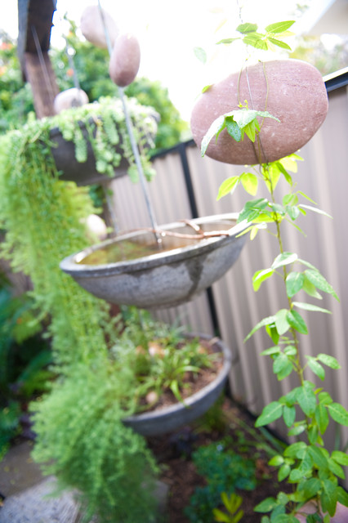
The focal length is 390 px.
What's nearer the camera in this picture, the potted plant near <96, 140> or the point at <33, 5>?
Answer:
The potted plant near <96, 140>.
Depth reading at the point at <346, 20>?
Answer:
82.8 centimeters.
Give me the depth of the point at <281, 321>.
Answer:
62.8 centimeters.
